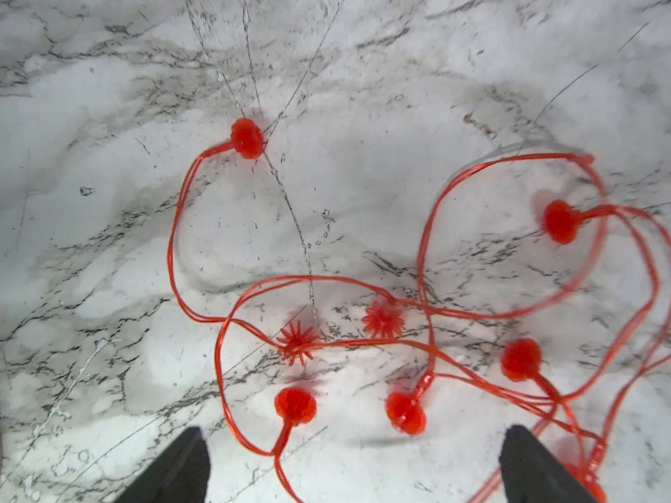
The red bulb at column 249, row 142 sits 0.154 m from the gripper's fingertips.
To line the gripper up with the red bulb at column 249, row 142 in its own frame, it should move 0.057 m to the left and 0.039 m up.
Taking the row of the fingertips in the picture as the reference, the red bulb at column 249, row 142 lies above it.
